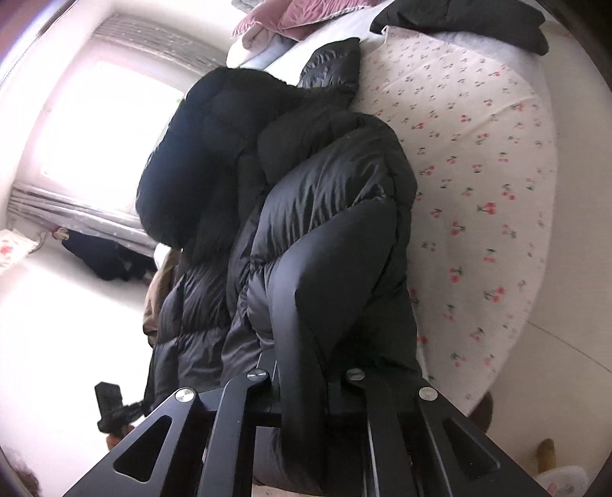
point (248, 417) z distance from camera	6.1 centimeters.
point (115, 364) range from camera	97.6 centimeters.
point (137, 315) z-depth	150.2 centimeters.
measured distance point (265, 398) to point (115, 364)	155.4 centimeters.
distance camera to point (265, 398)	7.3 centimeters.
point (487, 405) vs point (131, 312) closest	Point (487, 405).
